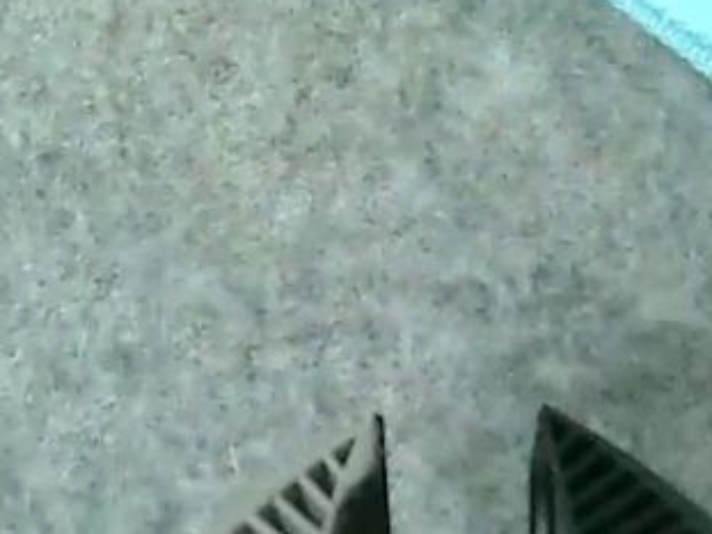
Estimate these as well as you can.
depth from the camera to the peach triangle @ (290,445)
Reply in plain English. The camera can't see the peach triangle from here.
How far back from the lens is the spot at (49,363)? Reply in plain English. Roughly 17.0 centimetres.
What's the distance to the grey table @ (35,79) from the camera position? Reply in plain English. The grey table @ (35,79) sits about 17.7 centimetres away.
